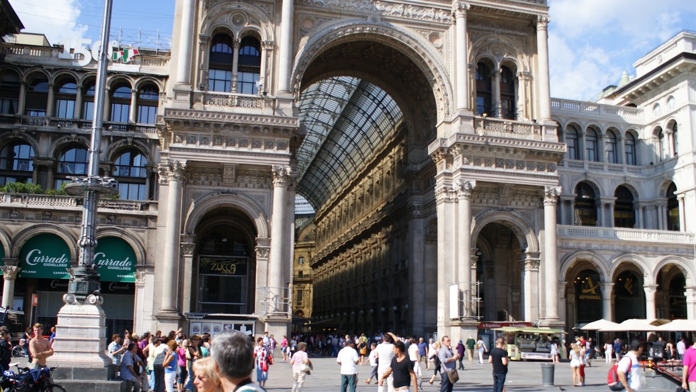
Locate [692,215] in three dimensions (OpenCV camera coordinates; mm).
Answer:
(24491, 1382, 50206)

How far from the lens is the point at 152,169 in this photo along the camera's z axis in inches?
2081

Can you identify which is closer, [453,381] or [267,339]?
[453,381]

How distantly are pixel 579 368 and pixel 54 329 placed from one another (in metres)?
22.5

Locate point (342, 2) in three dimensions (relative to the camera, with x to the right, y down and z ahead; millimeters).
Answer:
(-302, -11680, 43173)

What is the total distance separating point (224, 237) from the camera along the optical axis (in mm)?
44270

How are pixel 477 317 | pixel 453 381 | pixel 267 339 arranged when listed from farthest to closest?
pixel 477 317 → pixel 267 339 → pixel 453 381

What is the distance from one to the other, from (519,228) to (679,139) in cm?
1799

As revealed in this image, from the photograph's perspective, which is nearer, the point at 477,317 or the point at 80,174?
the point at 477,317

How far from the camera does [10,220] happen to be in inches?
1689

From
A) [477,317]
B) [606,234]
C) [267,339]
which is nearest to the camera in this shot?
[267,339]

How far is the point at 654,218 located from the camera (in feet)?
174

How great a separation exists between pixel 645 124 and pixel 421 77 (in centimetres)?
2039

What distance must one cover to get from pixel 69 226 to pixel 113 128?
38.2 feet

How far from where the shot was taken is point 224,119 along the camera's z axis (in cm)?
3863

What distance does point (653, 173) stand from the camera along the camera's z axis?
5392 centimetres

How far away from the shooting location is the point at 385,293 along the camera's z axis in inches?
2197

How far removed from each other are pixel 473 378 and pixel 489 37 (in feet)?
79.6

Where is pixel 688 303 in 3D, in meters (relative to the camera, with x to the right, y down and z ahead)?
(23.77, 7.49, 49.23)

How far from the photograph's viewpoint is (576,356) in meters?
25.3

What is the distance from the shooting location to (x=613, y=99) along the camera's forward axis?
2375 inches

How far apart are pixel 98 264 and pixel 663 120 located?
4160 cm

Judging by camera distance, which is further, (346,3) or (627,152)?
(627,152)
